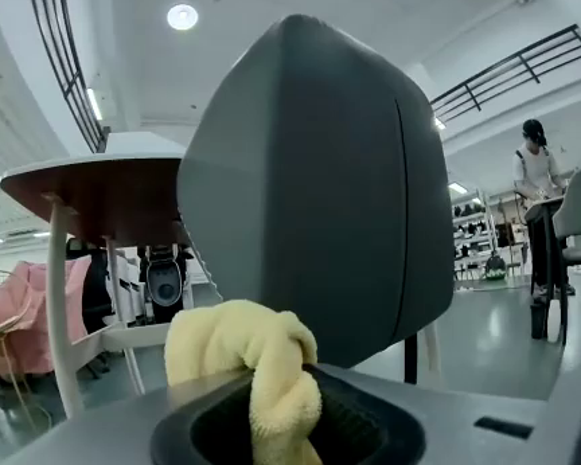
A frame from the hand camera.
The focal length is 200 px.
> The surface at (116, 129) — depth in feet? Answer in JSON.
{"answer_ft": 13.9}
> The surface at (198, 96) — depth in feet? Answer in JSON.
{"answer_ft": 17.5}
> The surface at (455, 161) — depth in feet? Answer in JSON.
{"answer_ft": 12.0}
> The surface at (314, 156) — depth in feet? Answer in JSON.
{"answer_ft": 0.6}
> The surface at (319, 132) — depth in feet? Answer in JSON.
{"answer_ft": 0.6}
> The surface at (471, 296) — depth in feet? Answer in JSON.
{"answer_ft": 6.1}
> How far is the surface at (152, 164) from me, looking through this camera in feet? Answer in JSON.
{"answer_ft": 0.9}
